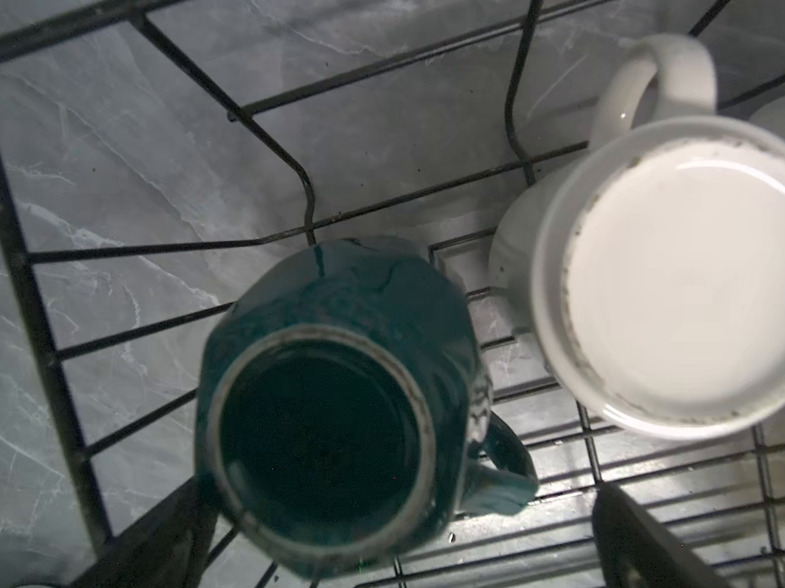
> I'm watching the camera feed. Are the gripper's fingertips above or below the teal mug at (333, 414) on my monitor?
below
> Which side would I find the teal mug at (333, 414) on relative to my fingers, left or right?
left
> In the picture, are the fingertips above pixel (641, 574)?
yes
